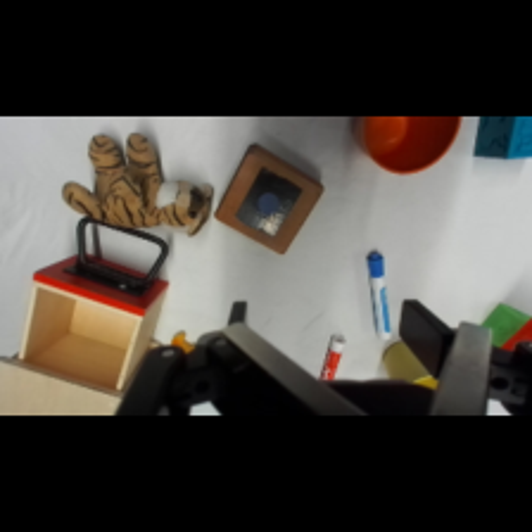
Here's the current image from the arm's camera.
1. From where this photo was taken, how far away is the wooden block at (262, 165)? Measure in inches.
11.5 in.
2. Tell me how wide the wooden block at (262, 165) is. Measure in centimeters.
8.6 cm.
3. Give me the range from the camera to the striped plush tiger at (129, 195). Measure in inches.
11.1 in.
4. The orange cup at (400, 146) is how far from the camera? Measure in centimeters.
30.4 cm.
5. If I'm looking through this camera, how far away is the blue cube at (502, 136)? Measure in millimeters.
276 mm.
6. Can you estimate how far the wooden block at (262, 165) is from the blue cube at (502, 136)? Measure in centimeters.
23.3 cm.
